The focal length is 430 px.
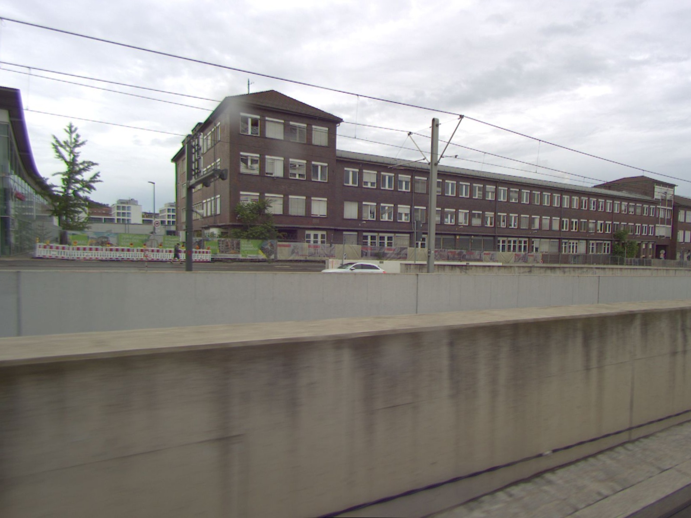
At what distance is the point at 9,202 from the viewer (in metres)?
35.0

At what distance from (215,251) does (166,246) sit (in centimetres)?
477

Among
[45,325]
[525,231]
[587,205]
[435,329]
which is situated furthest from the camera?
[587,205]

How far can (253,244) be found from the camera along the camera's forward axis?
137 feet

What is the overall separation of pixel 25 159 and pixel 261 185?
21.5m

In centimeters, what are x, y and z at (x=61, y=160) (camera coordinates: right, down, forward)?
(-2717, -909, 4174)

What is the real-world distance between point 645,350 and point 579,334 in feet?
2.96

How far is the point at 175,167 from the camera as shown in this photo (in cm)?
7488

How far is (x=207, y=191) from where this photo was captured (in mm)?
51281

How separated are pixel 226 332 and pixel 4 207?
38.2m

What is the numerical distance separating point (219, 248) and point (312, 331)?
30175mm

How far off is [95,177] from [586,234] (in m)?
76.4

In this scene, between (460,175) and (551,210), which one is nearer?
(460,175)

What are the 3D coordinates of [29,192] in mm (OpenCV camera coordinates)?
(-35690, -7216, 49423)

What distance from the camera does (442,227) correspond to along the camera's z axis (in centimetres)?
5887

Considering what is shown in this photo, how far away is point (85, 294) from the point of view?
9.55 meters

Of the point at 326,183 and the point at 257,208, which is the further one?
the point at 326,183

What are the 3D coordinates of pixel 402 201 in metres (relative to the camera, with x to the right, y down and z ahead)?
(7.51, -7.15, 55.34)

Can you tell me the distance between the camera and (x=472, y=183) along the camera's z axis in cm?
6703

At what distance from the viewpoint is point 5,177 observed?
1371 inches

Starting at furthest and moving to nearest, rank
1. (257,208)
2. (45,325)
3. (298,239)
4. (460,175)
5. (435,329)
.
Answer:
(460,175) > (298,239) > (257,208) > (435,329) > (45,325)

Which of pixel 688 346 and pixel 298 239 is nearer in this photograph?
pixel 688 346

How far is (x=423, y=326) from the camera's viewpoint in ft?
46.6
